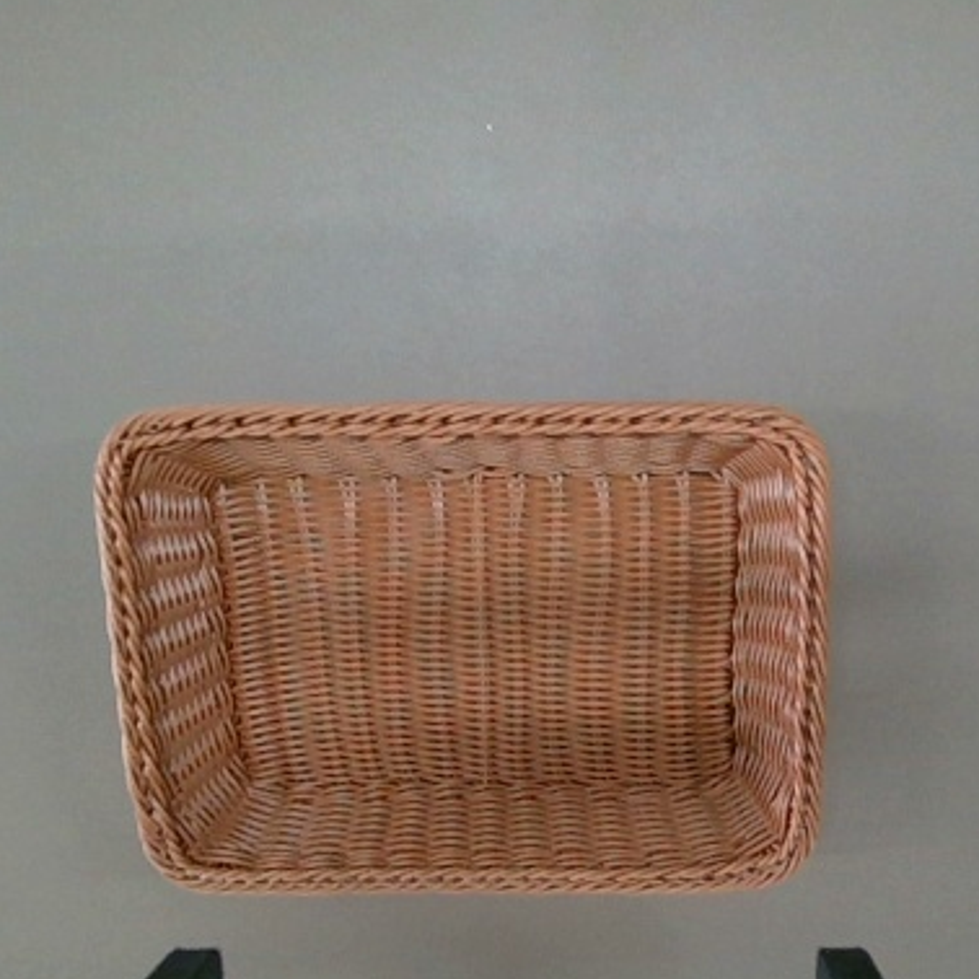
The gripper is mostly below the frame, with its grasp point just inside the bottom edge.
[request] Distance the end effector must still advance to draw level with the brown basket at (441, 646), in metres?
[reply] 0.379 metres
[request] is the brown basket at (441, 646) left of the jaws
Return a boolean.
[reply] true
